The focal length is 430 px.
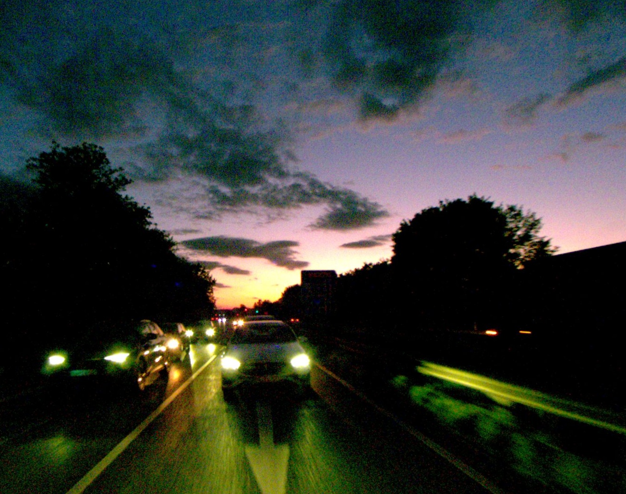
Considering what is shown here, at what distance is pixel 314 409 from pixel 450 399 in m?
2.17

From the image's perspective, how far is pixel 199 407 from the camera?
23.9ft

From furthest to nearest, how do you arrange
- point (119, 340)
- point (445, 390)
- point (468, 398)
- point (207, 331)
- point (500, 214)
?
point (500, 214) → point (207, 331) → point (119, 340) → point (445, 390) → point (468, 398)

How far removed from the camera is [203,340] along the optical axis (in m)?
27.6

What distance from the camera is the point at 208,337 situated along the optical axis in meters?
27.6

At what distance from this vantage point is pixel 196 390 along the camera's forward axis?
9146mm

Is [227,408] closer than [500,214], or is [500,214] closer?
[227,408]

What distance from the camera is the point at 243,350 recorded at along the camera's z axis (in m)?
8.85

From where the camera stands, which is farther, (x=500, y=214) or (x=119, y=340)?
(x=500, y=214)

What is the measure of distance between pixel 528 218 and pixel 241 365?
114 ft

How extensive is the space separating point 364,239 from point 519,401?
998 centimetres

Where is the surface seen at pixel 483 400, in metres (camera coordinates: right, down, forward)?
(2.11, 1.93, 5.47)

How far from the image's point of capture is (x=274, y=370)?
7.88 meters

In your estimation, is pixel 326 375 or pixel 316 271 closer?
pixel 326 375

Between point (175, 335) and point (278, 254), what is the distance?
15.0m

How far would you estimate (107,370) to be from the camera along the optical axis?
24.7 ft

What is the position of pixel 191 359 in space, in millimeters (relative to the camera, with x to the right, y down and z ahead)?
(-4980, 4490, 16396)

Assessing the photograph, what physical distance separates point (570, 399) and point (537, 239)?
37.8 meters

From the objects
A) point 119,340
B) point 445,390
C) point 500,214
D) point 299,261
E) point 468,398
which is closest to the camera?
point 468,398

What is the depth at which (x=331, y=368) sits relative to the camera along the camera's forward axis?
1259 centimetres

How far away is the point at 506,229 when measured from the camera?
39109 mm

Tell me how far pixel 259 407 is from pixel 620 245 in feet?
44.4

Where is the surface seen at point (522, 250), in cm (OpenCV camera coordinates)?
(1542, 55, 3537)
